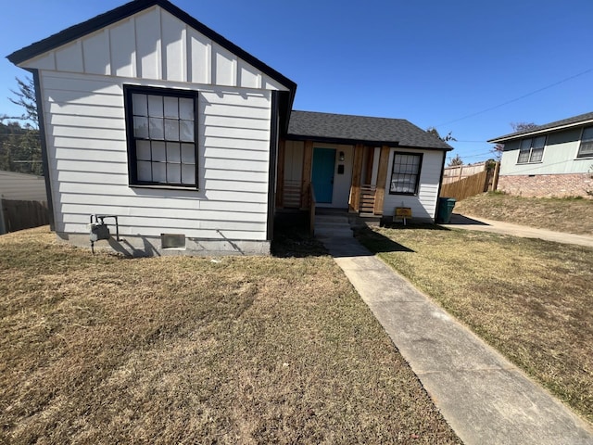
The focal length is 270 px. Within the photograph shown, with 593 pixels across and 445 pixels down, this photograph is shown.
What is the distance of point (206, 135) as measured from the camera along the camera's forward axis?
485 centimetres

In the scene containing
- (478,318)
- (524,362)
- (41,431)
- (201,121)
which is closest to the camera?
(41,431)

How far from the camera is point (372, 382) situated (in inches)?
85.3

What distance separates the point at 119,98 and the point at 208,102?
4.85ft

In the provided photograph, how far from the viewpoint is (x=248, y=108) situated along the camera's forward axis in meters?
4.88

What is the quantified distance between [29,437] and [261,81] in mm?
5081

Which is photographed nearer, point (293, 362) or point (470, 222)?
point (293, 362)

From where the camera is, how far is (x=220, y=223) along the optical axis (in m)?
5.19

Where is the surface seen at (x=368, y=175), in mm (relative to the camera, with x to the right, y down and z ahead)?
(2633, -1716, 9836)

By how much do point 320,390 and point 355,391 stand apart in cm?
27

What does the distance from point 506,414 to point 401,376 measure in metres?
0.71

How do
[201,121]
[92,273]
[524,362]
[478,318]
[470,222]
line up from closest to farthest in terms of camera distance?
[524,362] < [478,318] < [92,273] < [201,121] < [470,222]

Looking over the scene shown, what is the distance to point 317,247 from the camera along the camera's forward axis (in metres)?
6.47

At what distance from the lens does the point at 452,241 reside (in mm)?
7844

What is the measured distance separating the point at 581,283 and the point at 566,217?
9.31m

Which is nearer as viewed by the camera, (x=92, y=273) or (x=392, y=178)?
(x=92, y=273)

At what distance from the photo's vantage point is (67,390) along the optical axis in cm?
192

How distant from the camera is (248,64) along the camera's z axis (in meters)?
4.74

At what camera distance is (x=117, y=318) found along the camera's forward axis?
114 inches

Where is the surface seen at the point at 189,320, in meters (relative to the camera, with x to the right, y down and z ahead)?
(-1.18, 1.08, 2.96)

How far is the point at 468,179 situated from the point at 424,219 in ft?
32.9

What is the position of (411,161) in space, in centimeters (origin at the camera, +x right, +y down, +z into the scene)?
(447, -235, 1039)

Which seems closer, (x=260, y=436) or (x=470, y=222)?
(x=260, y=436)
